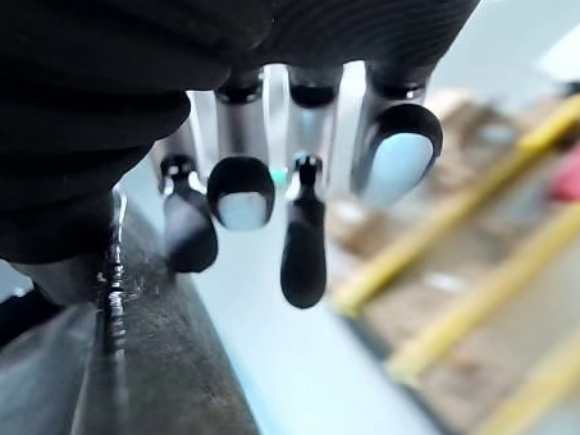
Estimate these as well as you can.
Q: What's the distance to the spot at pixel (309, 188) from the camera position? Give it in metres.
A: 0.142 m
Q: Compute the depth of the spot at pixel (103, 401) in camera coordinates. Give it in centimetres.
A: 5.6 cm
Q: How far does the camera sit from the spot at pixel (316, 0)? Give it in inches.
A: 2.8 in
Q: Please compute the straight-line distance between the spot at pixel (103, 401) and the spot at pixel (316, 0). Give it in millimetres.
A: 77 mm
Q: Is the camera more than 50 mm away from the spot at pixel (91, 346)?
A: yep
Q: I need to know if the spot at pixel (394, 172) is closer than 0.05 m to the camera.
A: nope
